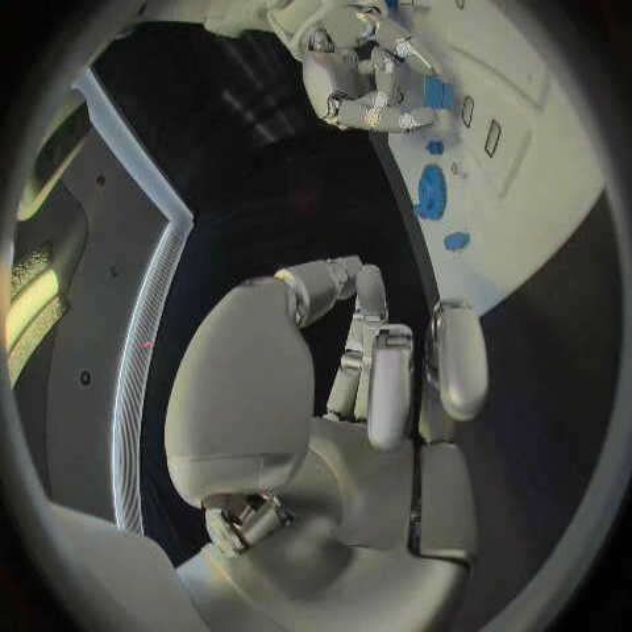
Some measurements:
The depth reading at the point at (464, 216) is 154 mm.
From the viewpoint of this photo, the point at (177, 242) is 1330 mm away.
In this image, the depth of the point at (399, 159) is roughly 308 mm.
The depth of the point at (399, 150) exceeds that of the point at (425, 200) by 86 mm.
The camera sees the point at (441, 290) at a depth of 238 mm.
